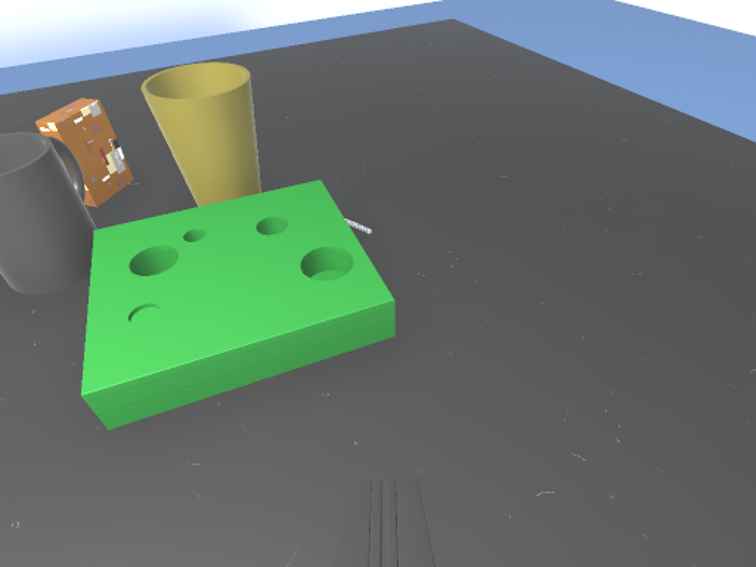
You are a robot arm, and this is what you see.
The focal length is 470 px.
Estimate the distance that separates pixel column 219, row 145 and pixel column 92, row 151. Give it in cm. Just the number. 13.8
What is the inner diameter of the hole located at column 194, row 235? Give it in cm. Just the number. 1.5
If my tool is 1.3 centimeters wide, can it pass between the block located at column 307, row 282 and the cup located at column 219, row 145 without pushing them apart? yes
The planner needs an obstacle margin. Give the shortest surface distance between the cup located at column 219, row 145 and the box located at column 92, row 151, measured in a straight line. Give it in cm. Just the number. 7.7
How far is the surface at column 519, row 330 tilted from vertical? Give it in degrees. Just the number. 90
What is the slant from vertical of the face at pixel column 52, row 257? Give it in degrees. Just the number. 0
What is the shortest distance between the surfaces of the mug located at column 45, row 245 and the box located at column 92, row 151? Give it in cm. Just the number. 0.6
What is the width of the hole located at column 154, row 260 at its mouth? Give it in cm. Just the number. 3.1
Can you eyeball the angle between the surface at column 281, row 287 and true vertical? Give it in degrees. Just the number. 90
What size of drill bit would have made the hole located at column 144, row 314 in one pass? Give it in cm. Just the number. 1.7
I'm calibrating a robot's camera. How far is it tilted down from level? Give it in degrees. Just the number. 43
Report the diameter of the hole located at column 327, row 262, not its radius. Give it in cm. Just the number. 3.4
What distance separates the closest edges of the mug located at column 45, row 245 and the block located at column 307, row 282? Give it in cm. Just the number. 0.8
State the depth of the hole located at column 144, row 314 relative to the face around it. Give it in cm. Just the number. 0.3
